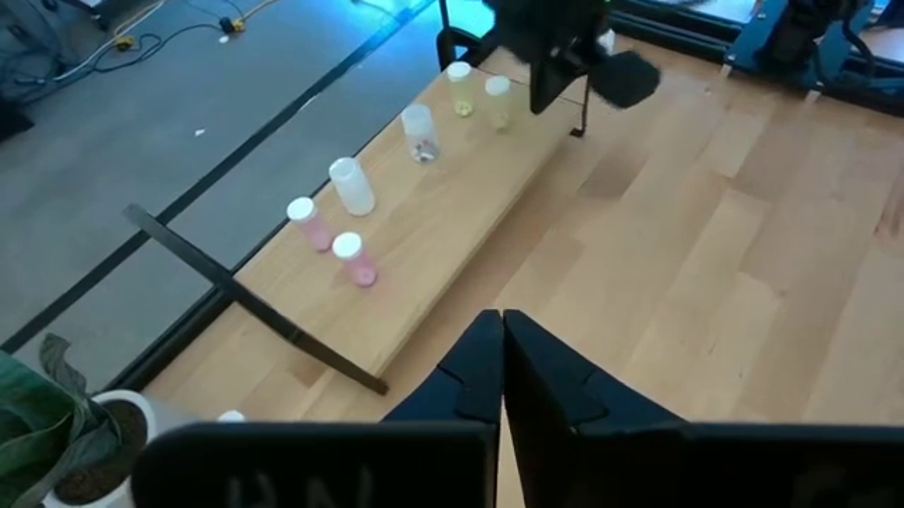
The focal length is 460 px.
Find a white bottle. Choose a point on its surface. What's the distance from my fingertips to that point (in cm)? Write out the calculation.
Where the fingertips would meet: pixel (498, 338), depth ≈ 11.0 cm
White bottle: pixel (346, 174), depth ≈ 46.0 cm
Forward = object depth - fingertip depth = 46.0 - 11.0 = 35.0 cm
Right of the fingertips ≈ -12.0 cm
Down from the fingertips ≈ -10.4 cm
Distance = √(forward² + right² + down²) = √(35.0² + (-12.0)² + (-10.4)²) = 38.4 cm
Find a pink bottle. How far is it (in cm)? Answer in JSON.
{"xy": [349, 253], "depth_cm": 40.6}
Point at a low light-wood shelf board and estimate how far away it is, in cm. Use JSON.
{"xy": [447, 198], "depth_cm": 50.3}
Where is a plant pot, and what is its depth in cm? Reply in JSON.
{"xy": [158, 414], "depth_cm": 38.9}
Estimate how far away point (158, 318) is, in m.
1.579
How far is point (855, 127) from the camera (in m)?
0.545
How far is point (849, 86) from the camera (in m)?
0.553
